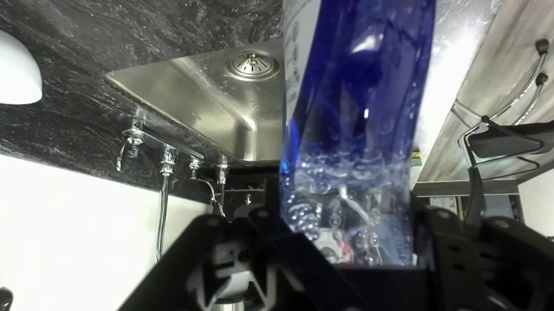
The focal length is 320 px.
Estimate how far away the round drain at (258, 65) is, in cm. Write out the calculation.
Actual size: about 11.1 cm
Endpoints: (225, 65), (278, 65)
Size in pixels = 278 - 225 = 53 px
Distance = focal length * actual size / size in pixels = 320 * 11.1 / 53 = 67.0 cm
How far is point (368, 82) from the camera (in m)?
0.131
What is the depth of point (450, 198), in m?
5.707
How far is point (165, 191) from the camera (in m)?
0.655
